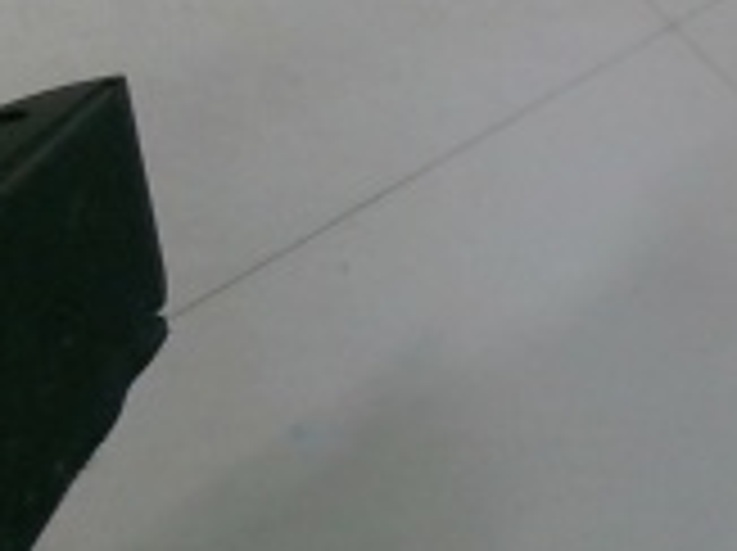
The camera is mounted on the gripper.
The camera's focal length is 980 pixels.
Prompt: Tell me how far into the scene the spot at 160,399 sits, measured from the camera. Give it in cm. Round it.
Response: 14

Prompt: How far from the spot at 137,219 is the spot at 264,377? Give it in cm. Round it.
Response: 6

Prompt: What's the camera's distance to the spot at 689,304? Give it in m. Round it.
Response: 0.15

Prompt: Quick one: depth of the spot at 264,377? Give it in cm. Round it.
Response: 14

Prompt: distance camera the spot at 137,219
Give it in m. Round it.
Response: 0.08

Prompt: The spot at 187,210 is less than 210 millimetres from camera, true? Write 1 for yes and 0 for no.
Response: 1

